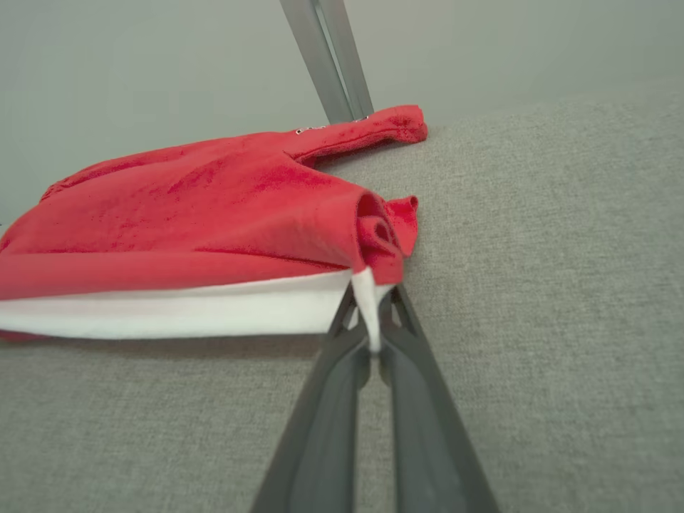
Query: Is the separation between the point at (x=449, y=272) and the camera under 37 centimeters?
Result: Yes.
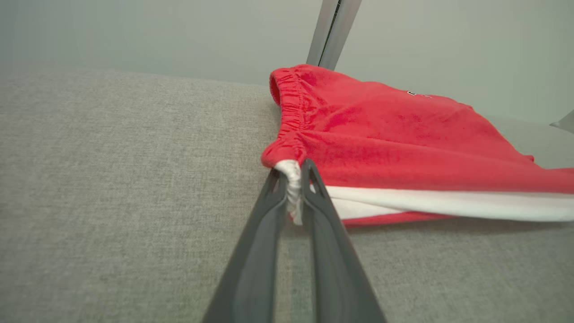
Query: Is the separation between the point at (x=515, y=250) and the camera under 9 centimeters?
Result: No.
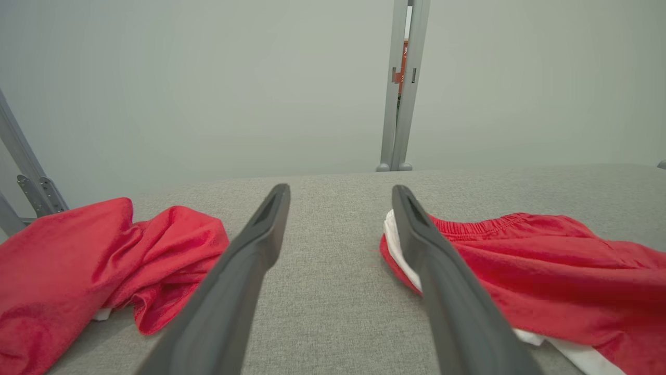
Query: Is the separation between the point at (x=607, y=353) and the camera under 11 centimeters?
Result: No.
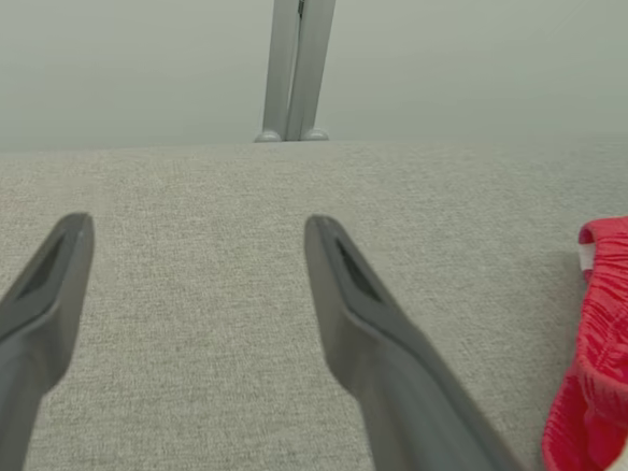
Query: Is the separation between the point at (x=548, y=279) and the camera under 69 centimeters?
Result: Yes.
